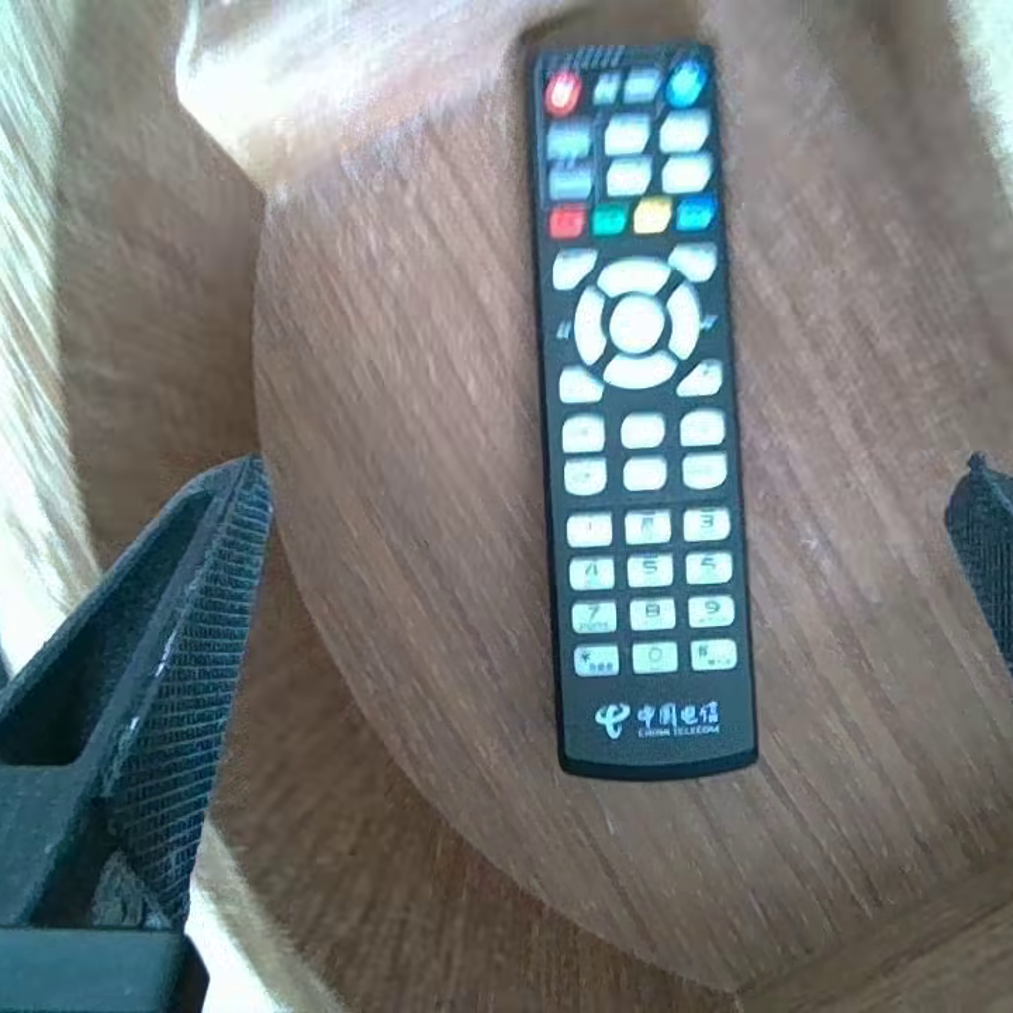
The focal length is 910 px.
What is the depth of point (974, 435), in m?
0.245
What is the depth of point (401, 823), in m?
0.227
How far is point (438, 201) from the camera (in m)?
0.248
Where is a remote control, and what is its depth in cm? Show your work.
Position in the image: (635, 307)
Endpoints: (542, 417), (735, 407)
Size in pixels = √((735 − 542)² + (417 − 407)²) = 193 px
True size ≈ 4.9 cm
Depth = focal length × true size / size in pixels = 910 × 4.9 / 193 = 23.1 cm
